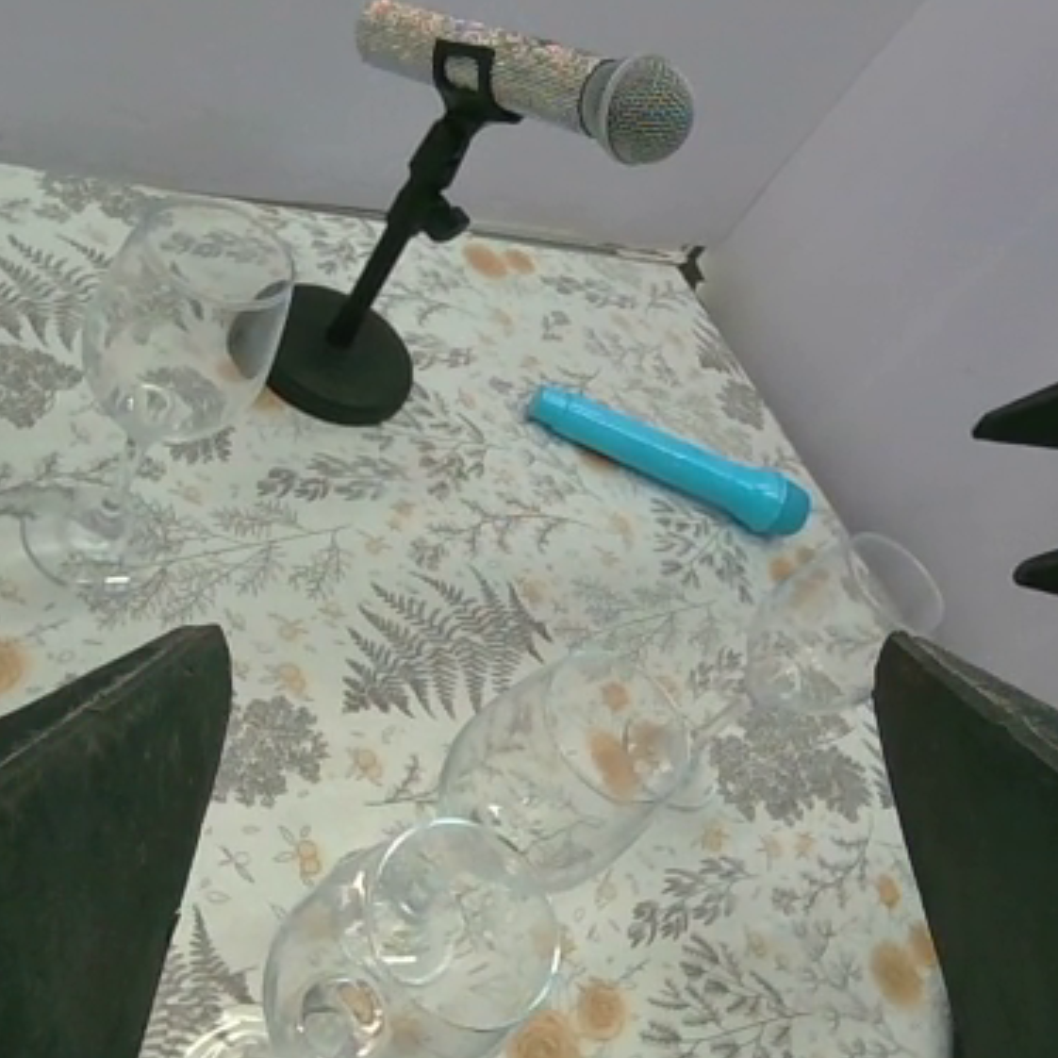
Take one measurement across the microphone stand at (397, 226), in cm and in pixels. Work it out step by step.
True size ≈ 24.1 cm
Edge pixels: (321, 418), (471, 45)
Size in pixels = √((471 − 321)² + (418 − 45)²) = 402 px
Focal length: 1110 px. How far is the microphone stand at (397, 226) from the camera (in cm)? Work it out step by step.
Distance = focal length × true size / size in pixels = 1110 × 24.1 / 402 = 66.5 cm
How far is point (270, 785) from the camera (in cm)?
53.0
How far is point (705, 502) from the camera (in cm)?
85.3
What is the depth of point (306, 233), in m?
0.810
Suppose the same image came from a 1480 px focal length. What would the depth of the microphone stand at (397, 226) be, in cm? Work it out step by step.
Distance = focal length × true size / size in pixels = 1480 × 24.1 / 402 = 88.7 cm
